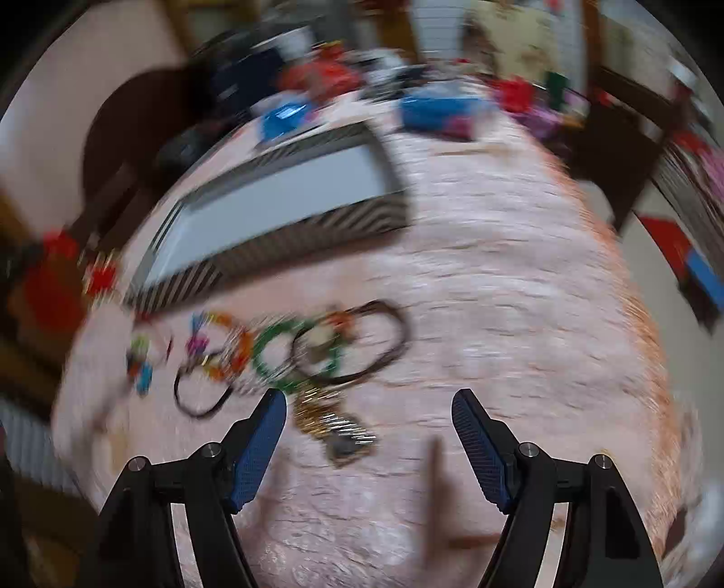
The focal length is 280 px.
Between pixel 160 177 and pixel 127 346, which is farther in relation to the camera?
pixel 160 177

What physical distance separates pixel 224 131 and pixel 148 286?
1066mm

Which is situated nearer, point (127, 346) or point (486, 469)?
point (486, 469)

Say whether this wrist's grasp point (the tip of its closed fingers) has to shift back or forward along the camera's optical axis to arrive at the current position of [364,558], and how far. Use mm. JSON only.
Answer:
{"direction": "back", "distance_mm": 23}

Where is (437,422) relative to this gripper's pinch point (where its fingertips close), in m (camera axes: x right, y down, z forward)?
(0.038, 0.018, 0.011)

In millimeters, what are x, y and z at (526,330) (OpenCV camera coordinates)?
(102, 6, 153)

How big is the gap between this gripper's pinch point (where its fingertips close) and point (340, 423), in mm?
35

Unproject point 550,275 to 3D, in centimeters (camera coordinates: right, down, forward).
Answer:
(13.5, -3.3, 16.9)

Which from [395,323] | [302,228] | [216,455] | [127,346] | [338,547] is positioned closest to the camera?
[216,455]

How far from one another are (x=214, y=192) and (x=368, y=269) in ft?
1.100

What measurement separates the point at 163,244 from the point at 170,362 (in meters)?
0.211

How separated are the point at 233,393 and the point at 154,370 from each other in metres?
0.114

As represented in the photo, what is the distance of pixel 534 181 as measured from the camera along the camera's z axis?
9.05 inches

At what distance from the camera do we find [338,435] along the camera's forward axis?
148 millimetres

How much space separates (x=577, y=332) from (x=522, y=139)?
1.015 feet

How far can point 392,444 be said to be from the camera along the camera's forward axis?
139 mm

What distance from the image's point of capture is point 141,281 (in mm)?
265

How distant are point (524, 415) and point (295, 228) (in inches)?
8.05

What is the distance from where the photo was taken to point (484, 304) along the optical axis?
0.171 metres

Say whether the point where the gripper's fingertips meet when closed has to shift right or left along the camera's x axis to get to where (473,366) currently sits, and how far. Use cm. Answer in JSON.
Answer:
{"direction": "right", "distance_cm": 6.2}

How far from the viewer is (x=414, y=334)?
17.1cm

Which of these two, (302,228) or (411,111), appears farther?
(411,111)

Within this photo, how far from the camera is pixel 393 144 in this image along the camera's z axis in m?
0.333

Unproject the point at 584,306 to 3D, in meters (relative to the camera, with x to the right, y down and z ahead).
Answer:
(0.153, -0.010, 0.149)

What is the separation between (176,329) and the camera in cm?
23.1

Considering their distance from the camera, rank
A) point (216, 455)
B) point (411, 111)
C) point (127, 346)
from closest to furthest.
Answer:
point (216, 455), point (127, 346), point (411, 111)

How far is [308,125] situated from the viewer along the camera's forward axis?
1.480 feet
